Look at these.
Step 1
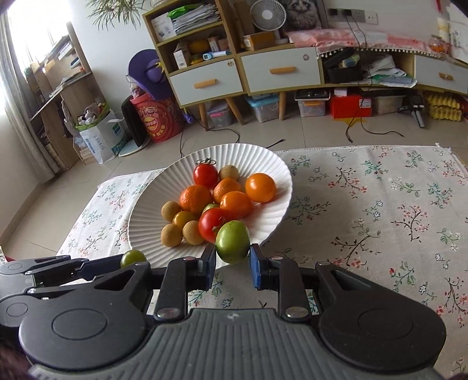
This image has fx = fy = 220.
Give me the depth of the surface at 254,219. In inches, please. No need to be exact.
9 in
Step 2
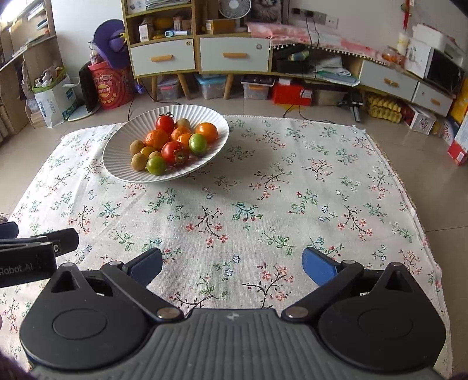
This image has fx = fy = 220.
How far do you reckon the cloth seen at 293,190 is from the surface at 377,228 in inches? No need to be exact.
5 in
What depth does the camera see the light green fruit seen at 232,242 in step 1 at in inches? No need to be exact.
5 in
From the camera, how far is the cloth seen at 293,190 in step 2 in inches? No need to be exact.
12 in
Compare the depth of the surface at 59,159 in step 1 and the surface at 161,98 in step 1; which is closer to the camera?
the surface at 161,98 in step 1
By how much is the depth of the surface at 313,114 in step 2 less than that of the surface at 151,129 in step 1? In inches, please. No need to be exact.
7 in
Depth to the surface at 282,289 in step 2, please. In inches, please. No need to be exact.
9 in
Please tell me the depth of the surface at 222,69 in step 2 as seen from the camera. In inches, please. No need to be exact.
40 in
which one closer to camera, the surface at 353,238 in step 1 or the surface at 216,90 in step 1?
the surface at 353,238 in step 1
